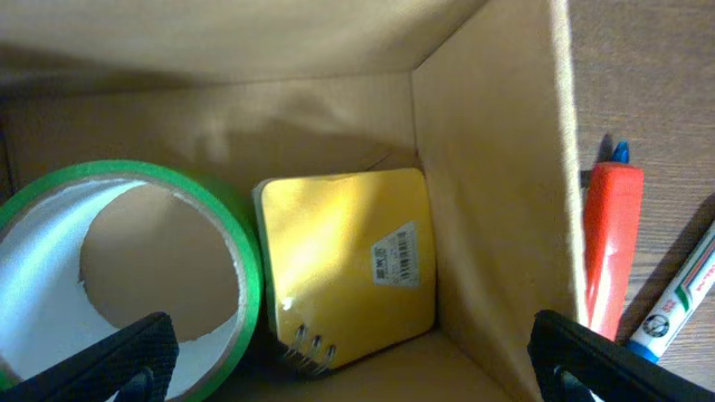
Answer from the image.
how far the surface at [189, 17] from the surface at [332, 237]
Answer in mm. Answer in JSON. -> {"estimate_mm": 89}
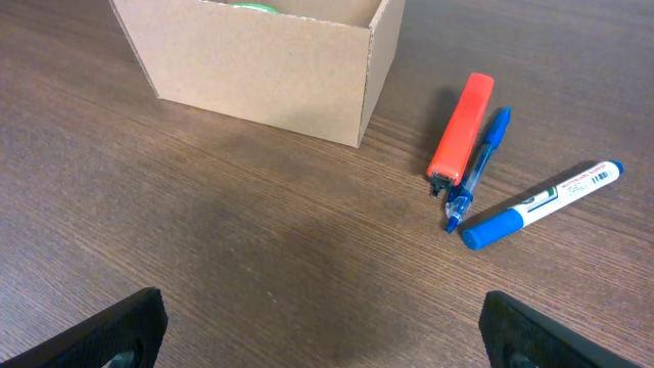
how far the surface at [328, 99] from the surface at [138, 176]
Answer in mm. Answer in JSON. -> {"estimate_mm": 156}
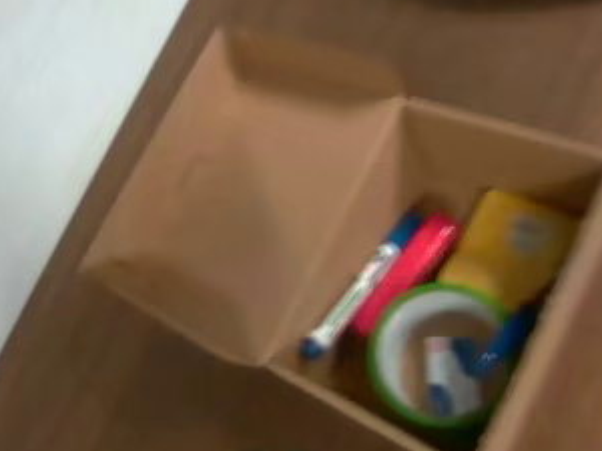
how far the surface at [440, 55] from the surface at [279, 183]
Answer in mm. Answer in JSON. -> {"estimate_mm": 200}
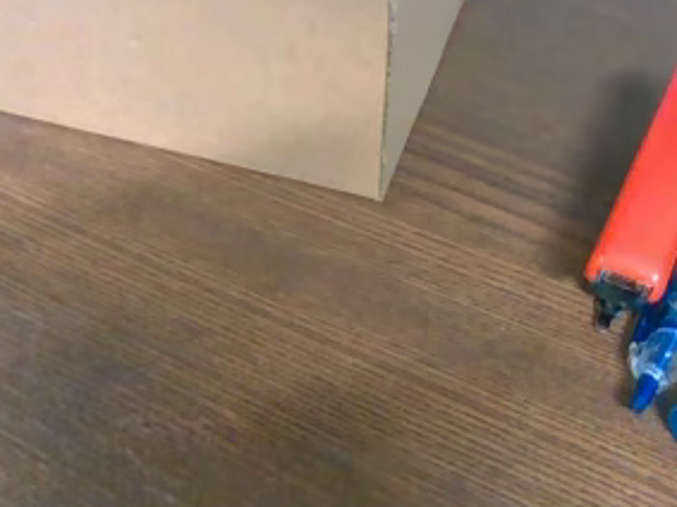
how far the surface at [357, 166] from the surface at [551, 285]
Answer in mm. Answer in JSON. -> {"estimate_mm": 75}
